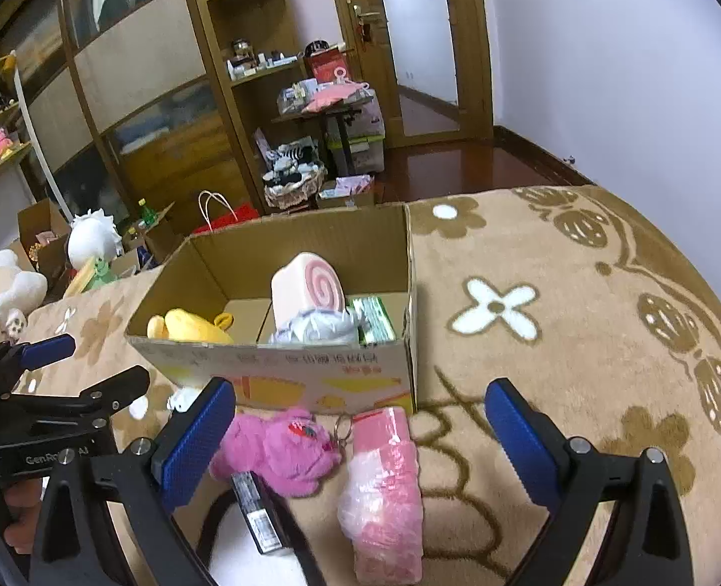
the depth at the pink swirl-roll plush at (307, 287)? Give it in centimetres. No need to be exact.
approx. 27 cm
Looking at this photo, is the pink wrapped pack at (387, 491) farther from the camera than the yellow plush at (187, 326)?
no
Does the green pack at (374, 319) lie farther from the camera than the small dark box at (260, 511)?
yes
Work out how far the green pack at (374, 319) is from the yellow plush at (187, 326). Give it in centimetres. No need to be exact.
approx. 16 cm
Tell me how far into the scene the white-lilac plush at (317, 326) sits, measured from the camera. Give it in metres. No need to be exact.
approx. 0.20 m
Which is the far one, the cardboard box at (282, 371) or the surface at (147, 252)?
the surface at (147, 252)
